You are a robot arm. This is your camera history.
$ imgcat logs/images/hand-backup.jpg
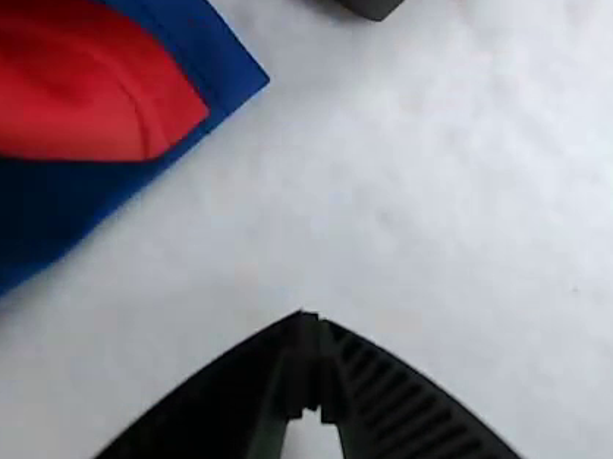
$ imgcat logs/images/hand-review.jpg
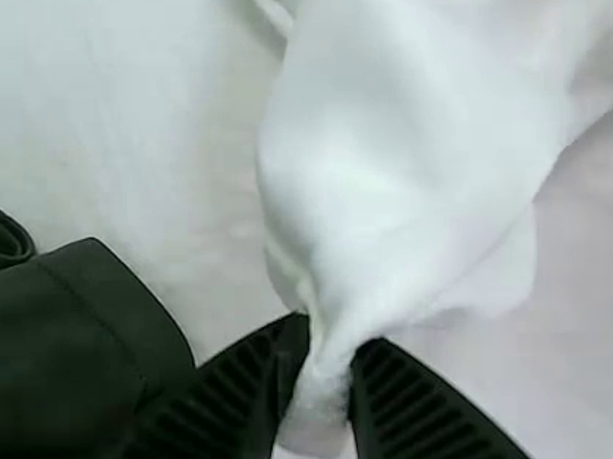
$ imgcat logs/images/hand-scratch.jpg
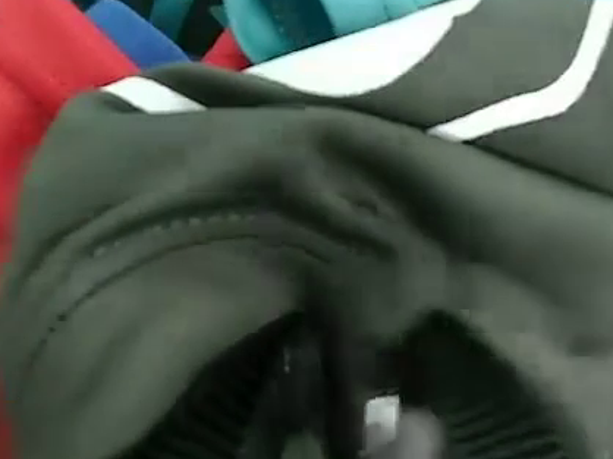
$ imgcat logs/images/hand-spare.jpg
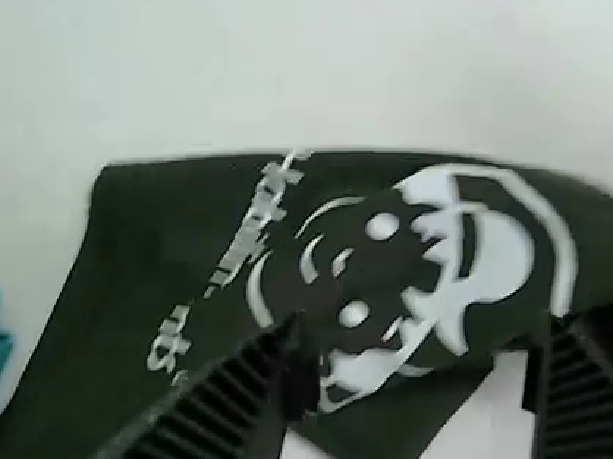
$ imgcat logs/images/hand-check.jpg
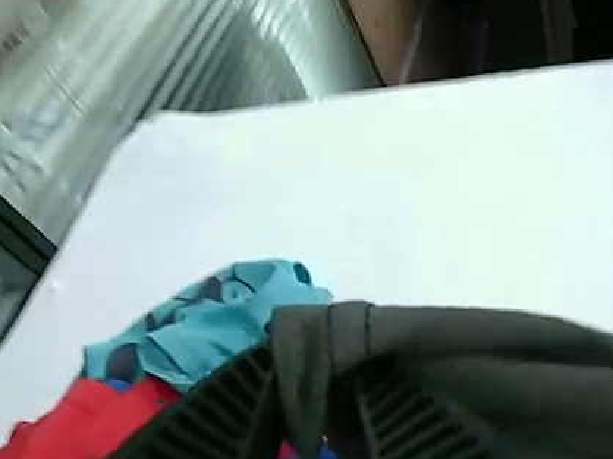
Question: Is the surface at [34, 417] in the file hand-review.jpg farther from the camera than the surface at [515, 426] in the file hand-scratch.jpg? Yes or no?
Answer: Yes.

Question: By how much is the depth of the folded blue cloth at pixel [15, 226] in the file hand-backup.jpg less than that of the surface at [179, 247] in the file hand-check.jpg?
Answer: 0.428 m.

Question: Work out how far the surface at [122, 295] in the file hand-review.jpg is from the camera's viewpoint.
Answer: About 0.212 m.

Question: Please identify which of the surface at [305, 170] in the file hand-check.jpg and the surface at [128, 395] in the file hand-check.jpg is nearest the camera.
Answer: The surface at [128, 395] in the file hand-check.jpg.

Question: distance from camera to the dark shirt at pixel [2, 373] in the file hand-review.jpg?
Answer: About 0.199 m.

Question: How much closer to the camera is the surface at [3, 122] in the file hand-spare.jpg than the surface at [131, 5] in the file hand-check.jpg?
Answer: 0.453 m.

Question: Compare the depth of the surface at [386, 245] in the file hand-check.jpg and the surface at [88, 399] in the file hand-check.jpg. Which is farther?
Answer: The surface at [386, 245] in the file hand-check.jpg.

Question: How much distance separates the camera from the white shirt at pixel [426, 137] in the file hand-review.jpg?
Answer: About 0.141 m.

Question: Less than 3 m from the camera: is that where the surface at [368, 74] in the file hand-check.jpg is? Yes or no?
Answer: Yes.

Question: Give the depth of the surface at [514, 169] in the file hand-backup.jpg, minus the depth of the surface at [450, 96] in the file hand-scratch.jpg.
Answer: 0.031 m.

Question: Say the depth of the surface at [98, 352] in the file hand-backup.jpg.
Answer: About 0.152 m.

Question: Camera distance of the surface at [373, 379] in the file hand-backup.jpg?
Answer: About 0.113 m.

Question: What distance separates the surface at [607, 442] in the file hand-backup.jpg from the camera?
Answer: About 0.140 m.

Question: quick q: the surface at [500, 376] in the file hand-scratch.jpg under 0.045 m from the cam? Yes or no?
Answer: No.

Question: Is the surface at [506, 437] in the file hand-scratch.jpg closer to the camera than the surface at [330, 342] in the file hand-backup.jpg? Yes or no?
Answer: Yes.

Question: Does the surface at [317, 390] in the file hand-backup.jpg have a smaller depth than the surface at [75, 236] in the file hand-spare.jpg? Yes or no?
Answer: Yes.

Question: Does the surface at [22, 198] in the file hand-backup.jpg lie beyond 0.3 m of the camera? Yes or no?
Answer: No.

